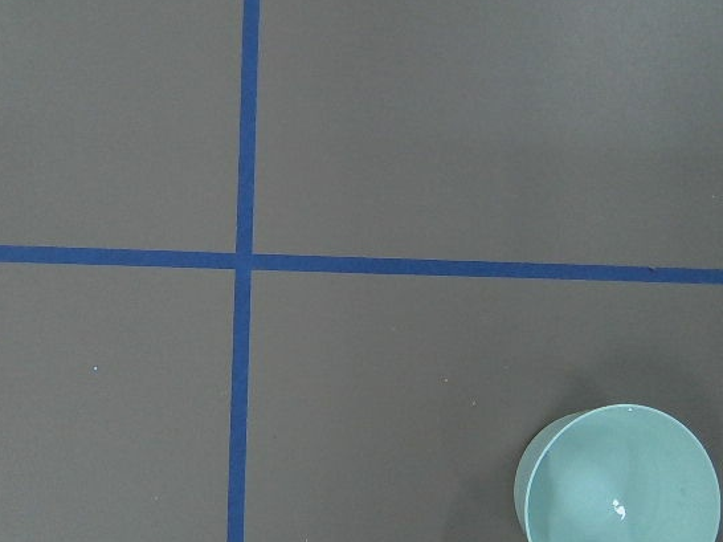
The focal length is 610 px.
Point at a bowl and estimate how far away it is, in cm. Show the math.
Location: (617, 487)
Edge pixels: (527, 539), (715, 476)
Apparent size = √((715 − 527)² + (539 − 476)²) = 198 px
True size ≈ 11.7 cm
Distance from the camera = focal length × true size / apparent size = 610 × 11.7 / 198 = 36.0 cm
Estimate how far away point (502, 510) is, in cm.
39.5
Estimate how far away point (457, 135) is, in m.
0.395
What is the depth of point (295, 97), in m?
0.385
